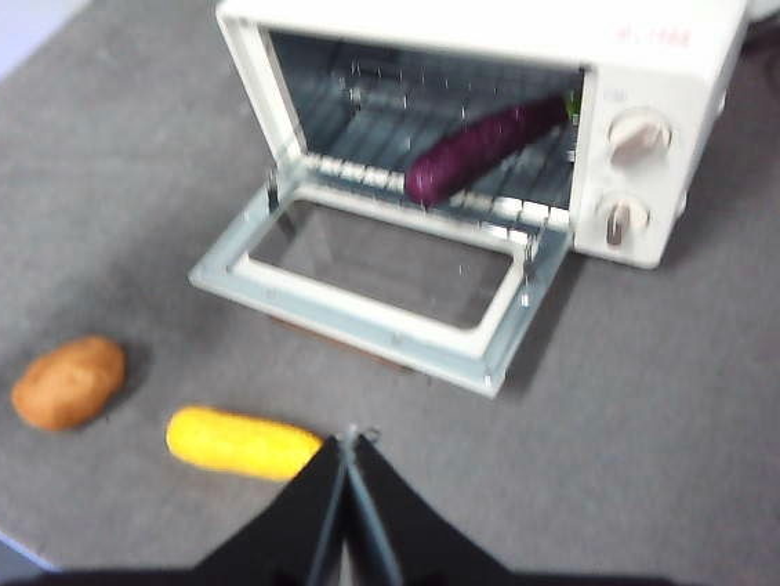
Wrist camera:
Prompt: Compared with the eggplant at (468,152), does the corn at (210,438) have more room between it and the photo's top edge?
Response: Yes

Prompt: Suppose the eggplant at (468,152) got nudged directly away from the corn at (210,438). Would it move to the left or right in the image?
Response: Right

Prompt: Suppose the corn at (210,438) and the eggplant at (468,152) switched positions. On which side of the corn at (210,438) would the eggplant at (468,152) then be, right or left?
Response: Left

